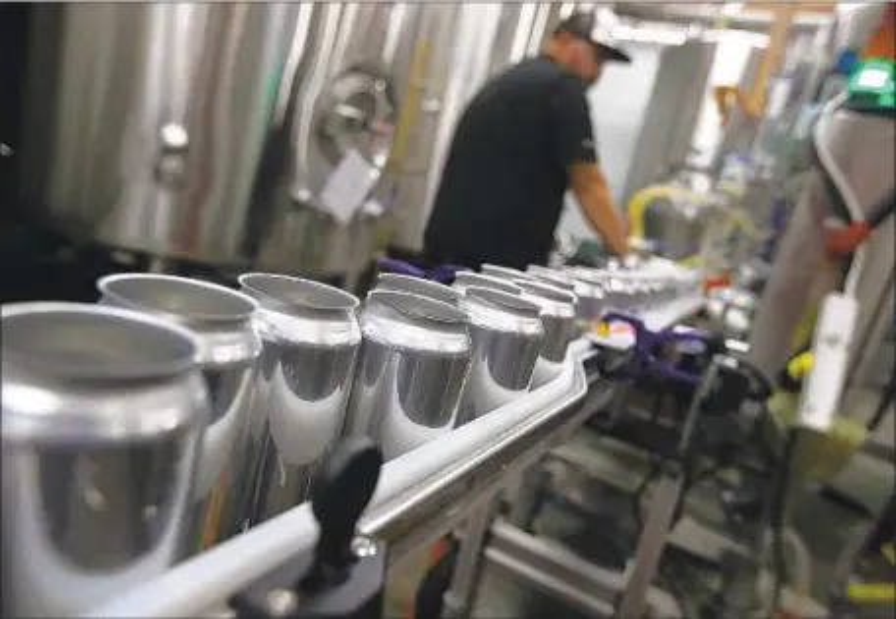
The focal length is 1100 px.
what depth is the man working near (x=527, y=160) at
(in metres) approximately 3.26 metres
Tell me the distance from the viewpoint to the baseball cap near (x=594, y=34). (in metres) approximately 3.51 metres
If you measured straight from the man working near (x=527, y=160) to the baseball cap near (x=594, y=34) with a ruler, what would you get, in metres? approximately 0.55 metres
